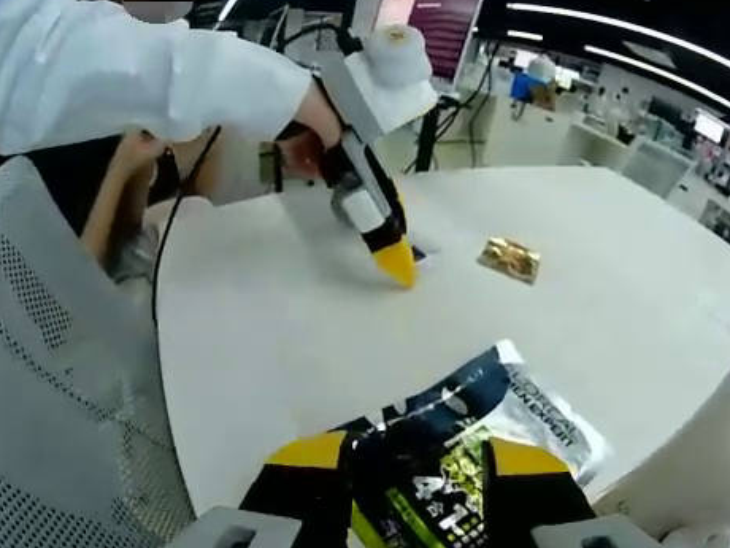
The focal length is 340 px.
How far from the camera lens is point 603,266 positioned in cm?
34.4

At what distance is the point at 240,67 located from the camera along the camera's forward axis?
18.2cm

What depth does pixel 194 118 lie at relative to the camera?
190mm

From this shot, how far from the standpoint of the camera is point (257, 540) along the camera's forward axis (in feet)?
0.17

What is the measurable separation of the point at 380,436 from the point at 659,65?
564.6 cm

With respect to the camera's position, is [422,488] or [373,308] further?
[373,308]

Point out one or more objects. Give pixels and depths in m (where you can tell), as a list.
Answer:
- gold sachet (507, 259): 0.332 m
- mesh chair (7, 412)
- pouch (451, 483): 0.150 m

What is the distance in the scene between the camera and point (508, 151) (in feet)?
8.39

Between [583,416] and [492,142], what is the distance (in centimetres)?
300.6

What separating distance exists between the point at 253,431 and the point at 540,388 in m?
0.19

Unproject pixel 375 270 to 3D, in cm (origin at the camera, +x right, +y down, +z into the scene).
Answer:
(0.9, -0.3, 30.6)

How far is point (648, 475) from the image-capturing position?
0.238ft

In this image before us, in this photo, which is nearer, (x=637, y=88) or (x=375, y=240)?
(x=375, y=240)

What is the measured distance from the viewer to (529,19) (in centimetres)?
350.1

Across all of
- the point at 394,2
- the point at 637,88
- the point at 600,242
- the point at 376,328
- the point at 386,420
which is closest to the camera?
the point at 386,420

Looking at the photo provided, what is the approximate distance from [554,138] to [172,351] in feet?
8.79

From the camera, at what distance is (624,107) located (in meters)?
3.35

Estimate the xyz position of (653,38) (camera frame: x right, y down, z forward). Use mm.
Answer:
(3703, -3383, 2405)
